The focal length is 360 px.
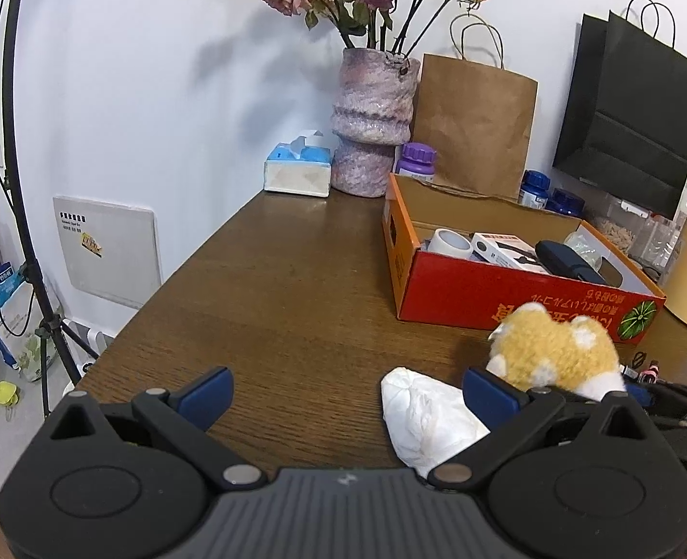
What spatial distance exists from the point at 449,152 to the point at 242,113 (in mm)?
407

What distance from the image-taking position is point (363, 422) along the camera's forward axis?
0.219 meters

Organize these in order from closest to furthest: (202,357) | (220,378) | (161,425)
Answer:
(161,425), (220,378), (202,357)

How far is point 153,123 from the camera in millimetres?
675

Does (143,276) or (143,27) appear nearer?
(143,27)

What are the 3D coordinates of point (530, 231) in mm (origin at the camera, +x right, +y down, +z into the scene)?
(286, -74, 496)

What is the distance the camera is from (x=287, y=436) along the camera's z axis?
0.202 m

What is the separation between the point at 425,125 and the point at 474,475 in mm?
594

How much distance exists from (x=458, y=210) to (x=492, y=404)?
1.375 feet

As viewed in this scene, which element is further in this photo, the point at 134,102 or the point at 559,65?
the point at 134,102

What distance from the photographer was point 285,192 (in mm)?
544

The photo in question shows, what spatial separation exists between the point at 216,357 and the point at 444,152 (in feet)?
1.612

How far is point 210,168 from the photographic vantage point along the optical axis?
0.714 meters

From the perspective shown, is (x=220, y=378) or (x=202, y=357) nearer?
(x=220, y=378)

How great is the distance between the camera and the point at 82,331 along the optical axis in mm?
1049

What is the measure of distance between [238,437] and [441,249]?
0.964 ft

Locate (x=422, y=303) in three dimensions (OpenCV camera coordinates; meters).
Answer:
(0.067, 0.020, 0.301)

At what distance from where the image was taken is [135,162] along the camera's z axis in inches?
28.68

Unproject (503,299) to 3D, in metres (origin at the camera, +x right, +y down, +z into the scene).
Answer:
(0.140, 0.017, 0.294)

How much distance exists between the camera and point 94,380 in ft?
0.669

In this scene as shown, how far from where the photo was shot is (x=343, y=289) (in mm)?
346

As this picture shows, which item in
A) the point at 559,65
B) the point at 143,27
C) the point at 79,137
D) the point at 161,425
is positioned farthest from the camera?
the point at 79,137

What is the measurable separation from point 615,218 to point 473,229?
31.4 centimetres
